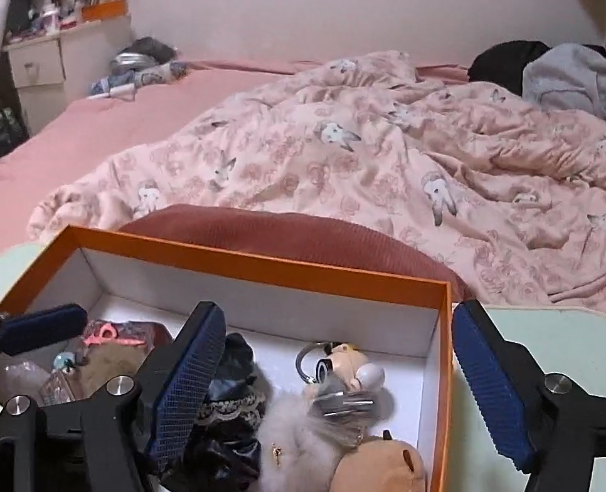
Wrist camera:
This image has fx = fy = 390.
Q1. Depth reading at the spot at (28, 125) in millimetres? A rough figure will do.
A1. About 1315 mm.

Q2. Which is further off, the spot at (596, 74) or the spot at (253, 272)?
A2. The spot at (596, 74).

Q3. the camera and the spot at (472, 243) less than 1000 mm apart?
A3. Yes.

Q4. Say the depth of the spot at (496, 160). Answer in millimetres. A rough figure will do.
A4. About 697 mm.

